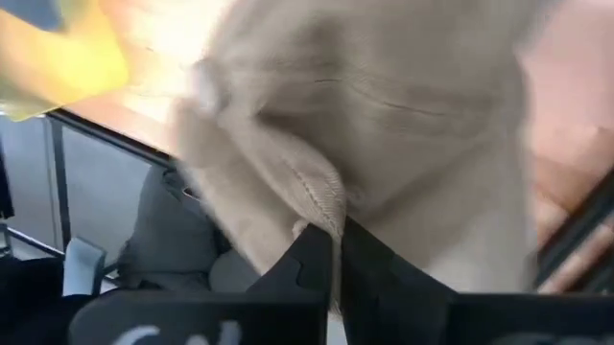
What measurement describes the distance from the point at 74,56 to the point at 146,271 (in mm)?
514

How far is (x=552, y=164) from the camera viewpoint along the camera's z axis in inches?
12.89

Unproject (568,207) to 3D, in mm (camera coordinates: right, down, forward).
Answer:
(290, 41, 340)

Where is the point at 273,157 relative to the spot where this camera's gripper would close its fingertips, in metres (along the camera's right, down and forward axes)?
(-0.022, -0.023, 0.001)

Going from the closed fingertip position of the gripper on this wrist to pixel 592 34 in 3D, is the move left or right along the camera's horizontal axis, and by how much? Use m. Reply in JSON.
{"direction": "right", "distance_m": 0.244}

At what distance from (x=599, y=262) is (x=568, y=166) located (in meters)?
0.128

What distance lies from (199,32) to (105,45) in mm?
131

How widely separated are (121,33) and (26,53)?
0.183 metres

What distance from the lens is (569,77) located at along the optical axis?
292mm

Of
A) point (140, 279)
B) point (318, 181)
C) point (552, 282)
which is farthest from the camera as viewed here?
point (140, 279)

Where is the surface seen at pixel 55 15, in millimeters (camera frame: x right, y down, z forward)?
(-325, -200, 398)

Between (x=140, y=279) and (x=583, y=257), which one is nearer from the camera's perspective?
(x=583, y=257)

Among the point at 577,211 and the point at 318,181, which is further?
the point at 577,211

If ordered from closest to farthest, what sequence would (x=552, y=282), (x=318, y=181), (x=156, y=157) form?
(x=318, y=181) < (x=552, y=282) < (x=156, y=157)

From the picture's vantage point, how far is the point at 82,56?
445 mm

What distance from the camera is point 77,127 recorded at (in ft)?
1.676

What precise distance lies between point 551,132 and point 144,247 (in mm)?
828

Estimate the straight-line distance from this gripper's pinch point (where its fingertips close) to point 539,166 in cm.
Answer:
32.9

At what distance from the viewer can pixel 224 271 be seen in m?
0.762

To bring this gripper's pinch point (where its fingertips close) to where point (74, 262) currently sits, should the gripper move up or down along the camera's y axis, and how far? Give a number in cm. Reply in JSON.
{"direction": "down", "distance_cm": 20.5}

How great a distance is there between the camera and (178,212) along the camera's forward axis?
0.760 m

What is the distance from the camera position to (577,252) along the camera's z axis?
1.166ft

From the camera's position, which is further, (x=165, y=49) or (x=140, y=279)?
(x=140, y=279)

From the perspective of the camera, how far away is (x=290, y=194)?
0.103 m

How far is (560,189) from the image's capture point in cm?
33.5

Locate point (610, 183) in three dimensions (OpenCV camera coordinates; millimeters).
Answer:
(315, 14, 318)

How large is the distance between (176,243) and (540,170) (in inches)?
29.10
